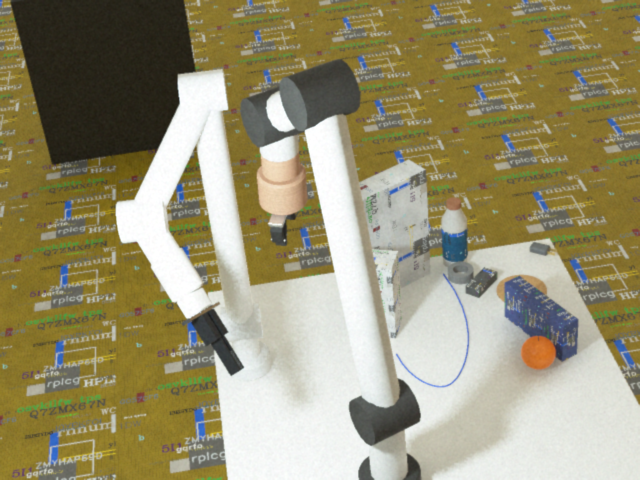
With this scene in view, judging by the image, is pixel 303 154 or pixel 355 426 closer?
pixel 355 426

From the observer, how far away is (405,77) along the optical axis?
15.138 ft

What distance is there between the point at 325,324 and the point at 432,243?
4.426ft

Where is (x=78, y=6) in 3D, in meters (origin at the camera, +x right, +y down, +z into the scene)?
(-0.811, -0.785, 3.980)

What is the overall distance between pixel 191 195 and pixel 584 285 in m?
1.379

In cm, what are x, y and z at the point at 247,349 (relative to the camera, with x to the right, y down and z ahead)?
(-13.8, 20.9, 225.6)

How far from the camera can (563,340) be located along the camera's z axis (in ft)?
7.263

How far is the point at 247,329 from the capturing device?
222.0 centimetres

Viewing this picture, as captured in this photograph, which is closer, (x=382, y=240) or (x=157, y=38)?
(x=382, y=240)

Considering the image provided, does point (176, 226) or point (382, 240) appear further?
point (176, 226)

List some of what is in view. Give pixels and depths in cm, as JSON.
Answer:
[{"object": "plug", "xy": [541, 249], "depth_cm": 251.6}]

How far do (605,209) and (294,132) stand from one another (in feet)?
6.973

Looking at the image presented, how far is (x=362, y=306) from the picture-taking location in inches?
71.51

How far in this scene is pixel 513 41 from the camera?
4784mm

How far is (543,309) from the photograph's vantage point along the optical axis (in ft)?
7.347

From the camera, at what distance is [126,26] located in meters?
4.044

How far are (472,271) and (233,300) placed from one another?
55.8cm

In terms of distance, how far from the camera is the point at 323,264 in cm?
365.6
